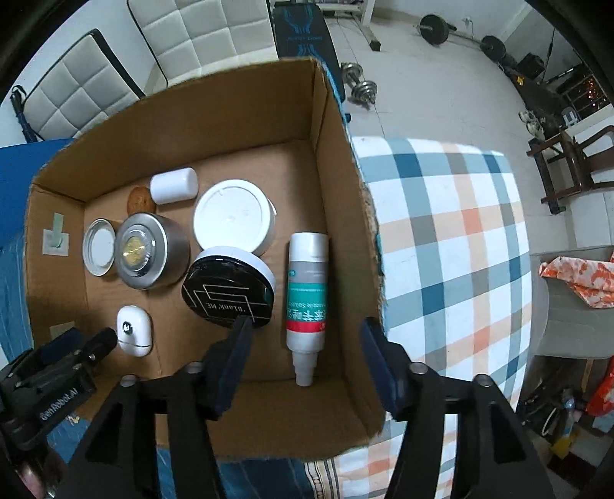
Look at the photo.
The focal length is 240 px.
I want to know how far pixel (471,261) is from the camera.
A) 22.2 centimeters
B) 34.8 centimeters
Answer: A) 22.2 centimeters
i need the depth for the white jar at (232,217)
A) 103.2 centimeters
B) 57.5 centimeters
C) 17.8 centimeters
D) 32.0 centimeters
Answer: C) 17.8 centimeters
i need the depth for pixel (112,304)
A) 21.3 centimeters
B) 2.5 centimeters
C) 5.1 centimeters
D) 10.4 centimeters
Answer: A) 21.3 centimeters
